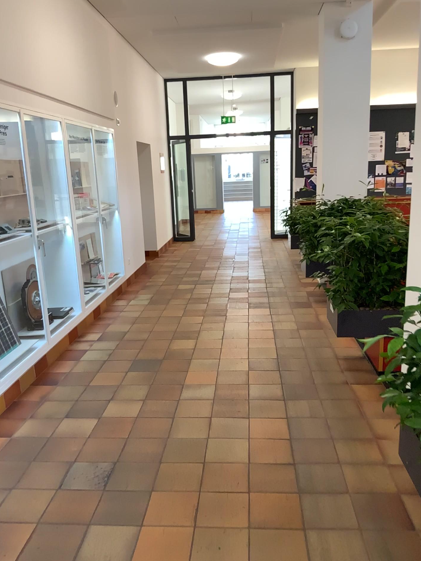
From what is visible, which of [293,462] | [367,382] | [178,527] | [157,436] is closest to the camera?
[178,527]

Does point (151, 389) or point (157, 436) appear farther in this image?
point (151, 389)

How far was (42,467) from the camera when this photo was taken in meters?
2.71

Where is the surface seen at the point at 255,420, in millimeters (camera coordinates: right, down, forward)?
(297, 916, 3118)

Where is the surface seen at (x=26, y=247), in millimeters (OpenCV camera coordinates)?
(-1737, -317, 4484)

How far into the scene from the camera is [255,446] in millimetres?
2823

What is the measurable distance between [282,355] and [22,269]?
2.52m

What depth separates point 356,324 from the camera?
3.64 meters

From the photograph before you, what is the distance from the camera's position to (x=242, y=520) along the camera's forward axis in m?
2.24

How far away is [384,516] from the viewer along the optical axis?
2222mm

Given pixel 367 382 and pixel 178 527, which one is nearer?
pixel 178 527

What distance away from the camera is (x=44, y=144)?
15.5ft

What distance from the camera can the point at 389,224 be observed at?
363 centimetres

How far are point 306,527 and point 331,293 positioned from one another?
1.94 meters

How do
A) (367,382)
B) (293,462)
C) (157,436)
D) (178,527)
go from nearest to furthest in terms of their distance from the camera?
(178,527)
(293,462)
(157,436)
(367,382)

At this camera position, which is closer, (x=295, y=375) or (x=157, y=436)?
(x=157, y=436)

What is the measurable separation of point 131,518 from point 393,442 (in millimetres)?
1496

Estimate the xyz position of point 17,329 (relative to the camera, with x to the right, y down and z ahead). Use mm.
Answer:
(-1704, 432, 4205)

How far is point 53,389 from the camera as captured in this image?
144 inches

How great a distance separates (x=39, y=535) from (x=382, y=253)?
2823mm

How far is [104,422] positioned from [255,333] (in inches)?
76.3

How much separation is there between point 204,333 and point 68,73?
9.56ft

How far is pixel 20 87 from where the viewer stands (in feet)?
12.1
